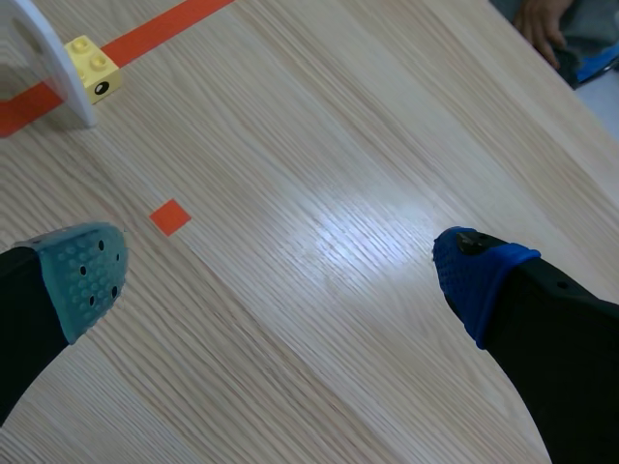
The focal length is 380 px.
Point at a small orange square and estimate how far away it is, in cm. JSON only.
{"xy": [170, 217], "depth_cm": 25.6}
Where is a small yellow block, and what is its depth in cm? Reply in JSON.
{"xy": [98, 72], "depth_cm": 24.3}
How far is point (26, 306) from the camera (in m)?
0.08
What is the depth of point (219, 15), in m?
0.30
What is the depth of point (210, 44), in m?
0.29
